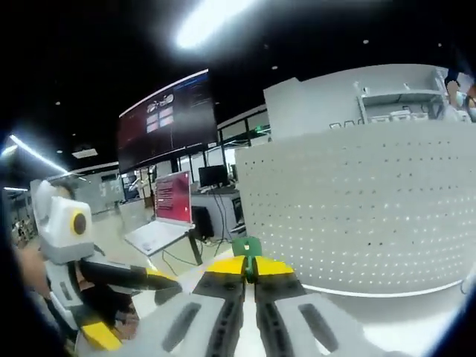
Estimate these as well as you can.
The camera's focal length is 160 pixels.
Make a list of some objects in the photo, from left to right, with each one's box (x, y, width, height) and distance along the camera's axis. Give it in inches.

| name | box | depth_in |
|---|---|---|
| large wall-mounted screen | [118, 70, 99, 103] | 22.1 |
| laptop | [126, 171, 68, 85] | 27.1 |
| black computer monitor | [199, 165, 29, 22] | 115.8 |

